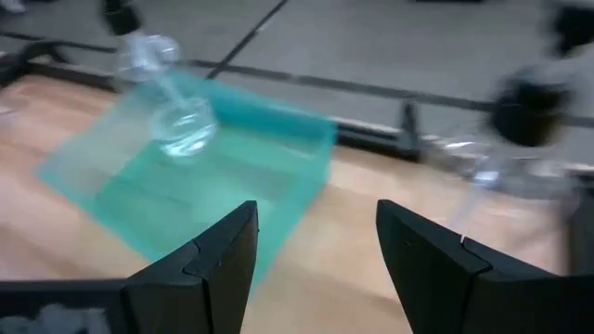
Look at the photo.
Query: Left or right: which way must the jaws travel to line up with the bottle seen at <182, 119>?
Result: left
Query: The bottle seen at <182, 119>: still ahead of the fingertips after they advance 0.1 meters in the direction they face?
Result: Yes
